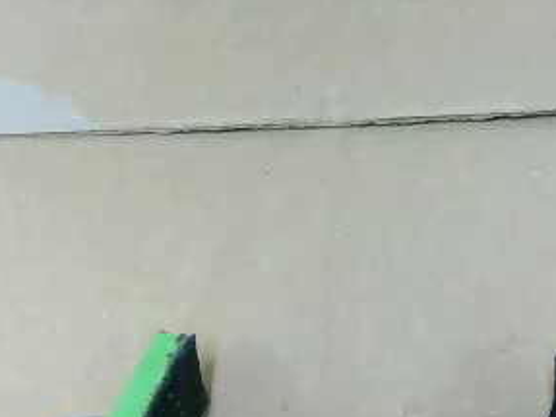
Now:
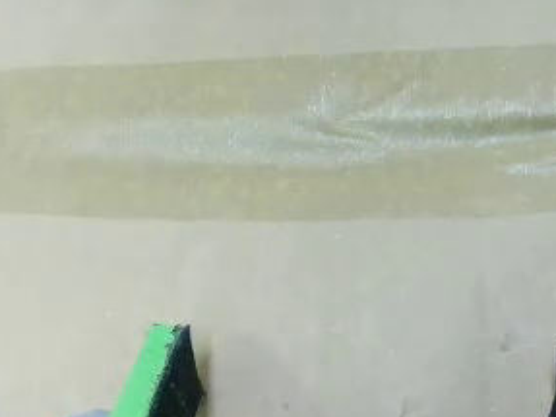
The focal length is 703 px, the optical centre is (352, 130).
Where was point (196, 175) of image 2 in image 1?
[193, 174]
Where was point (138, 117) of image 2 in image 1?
[135, 115]
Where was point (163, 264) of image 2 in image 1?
[160, 264]
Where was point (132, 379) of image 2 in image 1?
[128, 380]
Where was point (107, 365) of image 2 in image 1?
[103, 366]
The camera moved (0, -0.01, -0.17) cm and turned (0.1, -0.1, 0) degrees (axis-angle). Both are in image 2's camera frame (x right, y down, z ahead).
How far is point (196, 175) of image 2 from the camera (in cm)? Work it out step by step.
Match in image 1: (193, 174)
Lens distortion: small
Corrected for the turn = (193, 174) rotated by (-0.1, 0.1, 0) degrees = (194, 175)
Shift in x = 194 - 196 = -2 px, too small to triangulate
Depth by eye ≈ 18.1 cm
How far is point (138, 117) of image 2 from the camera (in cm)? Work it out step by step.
Match in image 1: (135, 115)
Lens distortion: too large to triangulate
Depth by eye ≈ 19.1 cm
